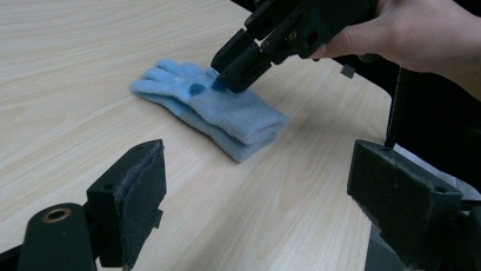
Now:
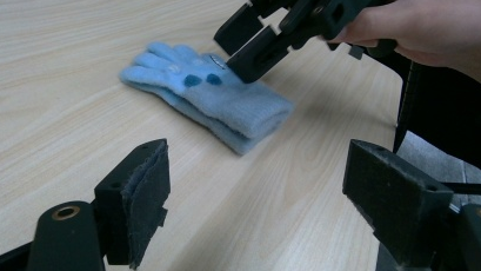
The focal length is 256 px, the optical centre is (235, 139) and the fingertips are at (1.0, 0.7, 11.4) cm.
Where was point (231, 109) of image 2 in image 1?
[230, 117]
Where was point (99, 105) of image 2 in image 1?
[111, 115]
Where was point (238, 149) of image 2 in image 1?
[235, 156]
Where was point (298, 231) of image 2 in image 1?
[292, 235]
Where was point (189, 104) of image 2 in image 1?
[193, 112]
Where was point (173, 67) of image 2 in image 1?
[179, 79]
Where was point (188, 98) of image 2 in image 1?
[192, 105]
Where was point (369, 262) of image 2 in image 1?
[358, 265]
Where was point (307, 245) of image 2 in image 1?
[300, 248]
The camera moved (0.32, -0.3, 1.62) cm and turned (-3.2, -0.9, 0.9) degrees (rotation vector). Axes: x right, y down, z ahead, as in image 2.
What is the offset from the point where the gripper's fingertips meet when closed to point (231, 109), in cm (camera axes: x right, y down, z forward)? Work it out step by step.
In image 1: (230, 117)
Lens distortion: small
Without the rotation = (230, 117) rotated by (3.2, 0.9, -0.9) degrees = (234, 103)
Disparity in y = 103 − 109 = -6 px, too small to triangulate
Depth ≈ 18.5 cm
Right of the camera = (x − centre x) × depth / focal length = (231 − 235) × 18.5 / 256 = -0.3 cm
Down from the camera = (y − centre y) × depth / focal length = (109 − 139) × 18.5 / 256 = -2.2 cm
Offset = (right, down, depth) − fingertips = (-0.3, -2.2, 18.5) − (1.0, 0.7, 11.4) = (-1.3, -2.9, 7.1) cm
Would the fingertips close on that exact spot? no
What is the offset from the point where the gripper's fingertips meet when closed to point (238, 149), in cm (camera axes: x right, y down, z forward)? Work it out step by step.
In image 1: (235, 156)
Lens distortion: small
Without the rotation = (235, 156) rotated by (3.2, 0.9, -0.9) degrees = (239, 142)
Disparity in y = 142 − 149 = -7 px, too small to triangulate
Depth ≈ 18.3 cm
Right of the camera = (x − centre x) × depth / focal length = (238 − 235) × 18.3 / 256 = 0.2 cm
Down from the camera = (y − centre y) × depth / focal length = (149 − 139) × 18.3 / 256 = 0.7 cm
Offset = (right, down, depth) − fingertips = (0.2, 0.7, 18.3) − (1.0, 0.7, 11.4) = (-0.8, 0.0, 6.9) cm
Would the fingertips close on that exact spot? no
